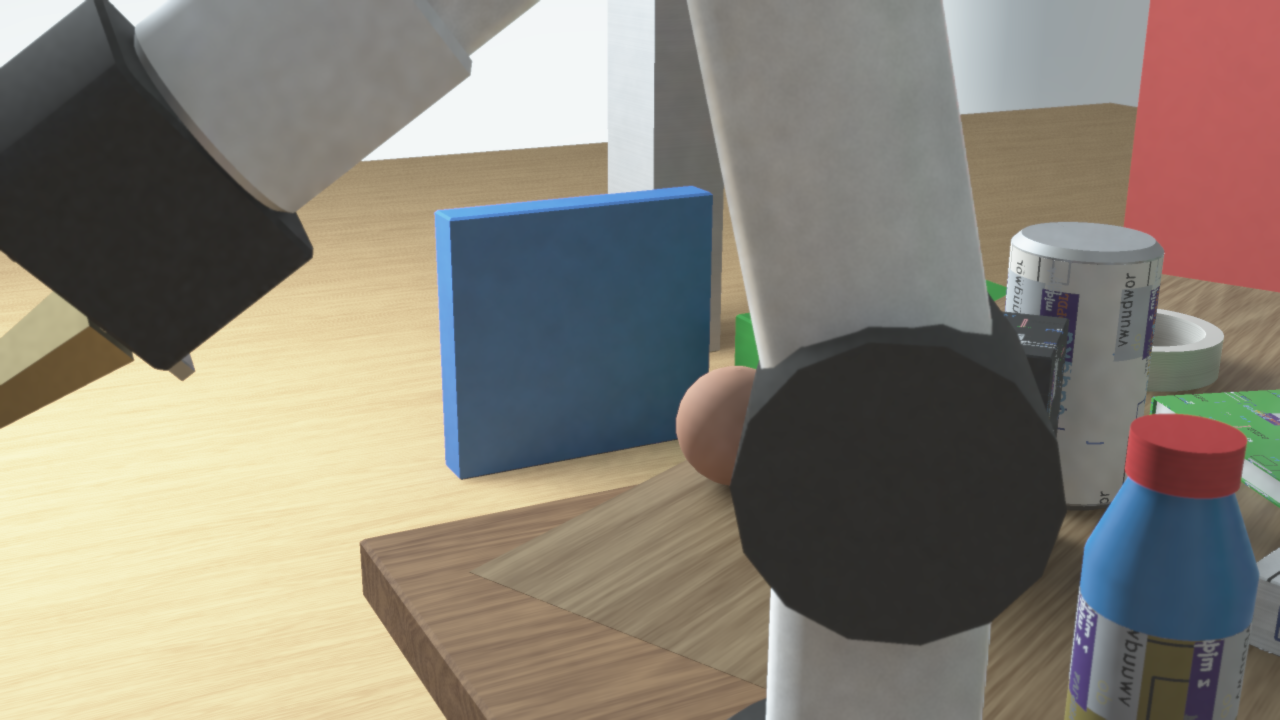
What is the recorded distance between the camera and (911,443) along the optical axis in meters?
0.308

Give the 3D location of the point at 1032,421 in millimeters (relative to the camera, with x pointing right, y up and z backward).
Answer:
(86, -13, -302)

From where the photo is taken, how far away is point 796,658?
1.159ft

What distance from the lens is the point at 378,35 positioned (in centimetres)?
36.7

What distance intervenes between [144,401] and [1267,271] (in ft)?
6.875

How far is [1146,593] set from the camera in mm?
371

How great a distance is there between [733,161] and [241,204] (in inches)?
5.84

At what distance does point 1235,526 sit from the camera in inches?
14.66

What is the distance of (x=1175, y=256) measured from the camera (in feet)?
8.915

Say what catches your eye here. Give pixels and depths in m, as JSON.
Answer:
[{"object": "bottle", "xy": [1167, 581], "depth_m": 0.369}]

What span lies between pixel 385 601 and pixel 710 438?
6.38 inches

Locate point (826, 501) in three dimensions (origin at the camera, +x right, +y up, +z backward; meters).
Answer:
(0.043, -0.032, -0.315)

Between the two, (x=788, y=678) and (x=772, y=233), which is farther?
(x=788, y=678)

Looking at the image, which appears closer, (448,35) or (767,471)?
(767,471)

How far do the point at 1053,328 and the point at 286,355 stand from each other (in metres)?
2.450

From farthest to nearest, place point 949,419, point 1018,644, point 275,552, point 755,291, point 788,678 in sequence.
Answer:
point 275,552
point 1018,644
point 788,678
point 755,291
point 949,419

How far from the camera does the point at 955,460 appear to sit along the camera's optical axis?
1.008 ft

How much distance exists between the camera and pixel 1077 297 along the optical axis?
1.961 feet
